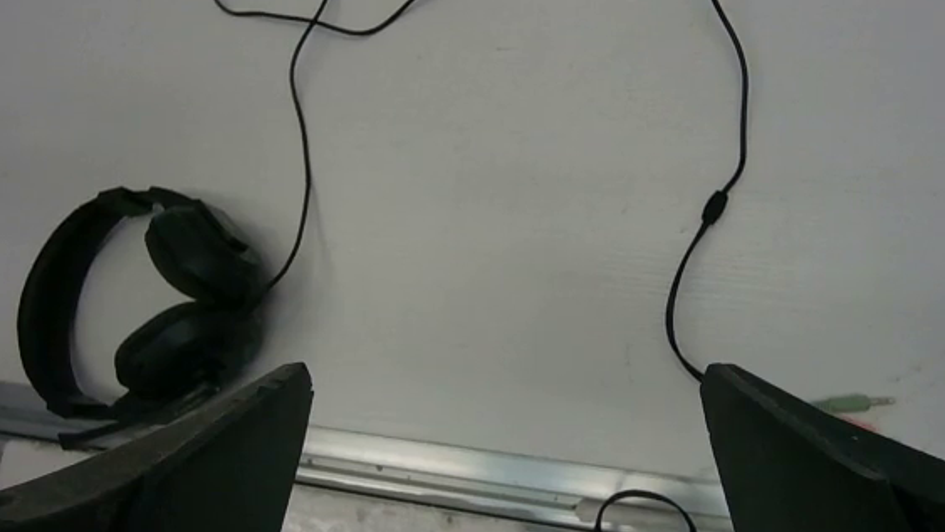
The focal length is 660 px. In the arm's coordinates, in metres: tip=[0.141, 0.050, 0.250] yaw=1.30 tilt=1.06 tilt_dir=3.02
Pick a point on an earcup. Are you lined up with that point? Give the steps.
Earcup: at (195, 247)
Going straight down, the gripper lands at: (619, 389)
Error right in the image ≈ -0.257 m
Error up in the image ≈ 0.091 m
Image right, in the arm's axes = (cos(yaw), sin(yaw)) = (cos(1.30), sin(1.30)) = (0.267, 0.964)
Image up, in the arm's axes = (-sin(yaw), cos(yaw)) = (-0.964, 0.267)
Move = error right × image right + error up × image up = -0.257 × (0.267, 0.964) + 0.091 × (-0.964, 0.267) = (-0.156, -0.223) m
New position = tip + move = (0.141, 0.050) + (-0.156, -0.223) = (-0.015, -0.173) m
Length of the move = √((-0.156)² + (-0.223)²) = 0.272 m
Lined up (within 0.02 m)? 0.272 ≥ 0.02, so no
